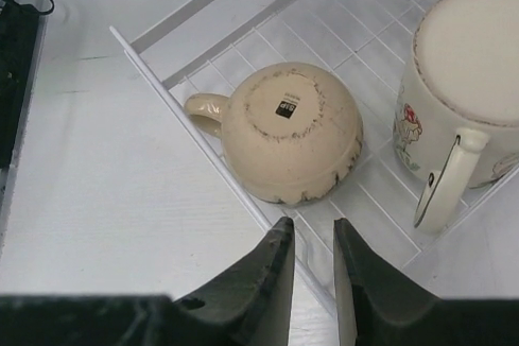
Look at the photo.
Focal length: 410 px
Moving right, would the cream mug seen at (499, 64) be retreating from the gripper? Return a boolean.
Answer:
true
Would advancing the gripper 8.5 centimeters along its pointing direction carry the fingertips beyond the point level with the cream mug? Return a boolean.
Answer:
false
